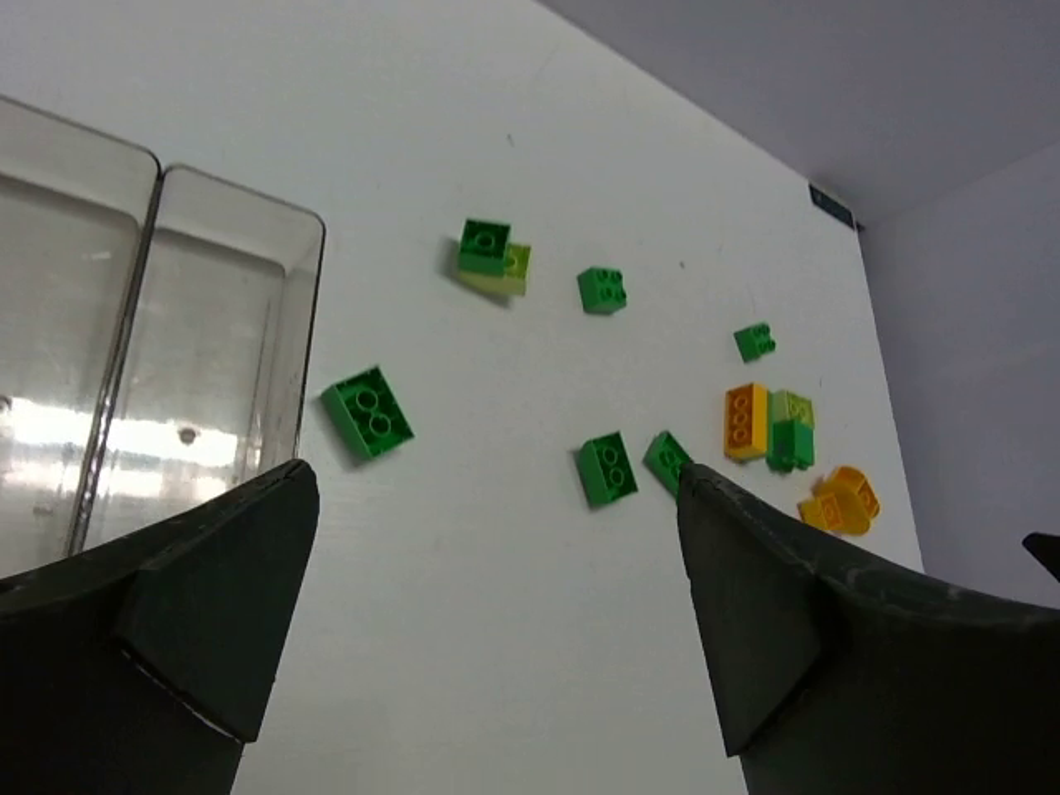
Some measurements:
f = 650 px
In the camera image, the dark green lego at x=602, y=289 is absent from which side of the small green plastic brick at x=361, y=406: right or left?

Left

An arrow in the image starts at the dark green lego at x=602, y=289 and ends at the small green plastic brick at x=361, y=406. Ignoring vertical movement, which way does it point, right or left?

Left

